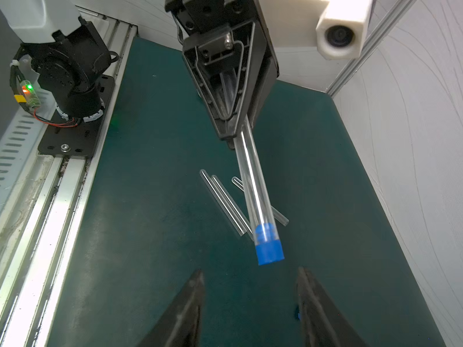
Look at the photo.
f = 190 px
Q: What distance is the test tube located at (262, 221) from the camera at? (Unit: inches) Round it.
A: roughly 5 in
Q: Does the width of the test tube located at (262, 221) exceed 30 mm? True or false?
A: false
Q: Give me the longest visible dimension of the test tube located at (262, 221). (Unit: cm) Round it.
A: roughly 9 cm
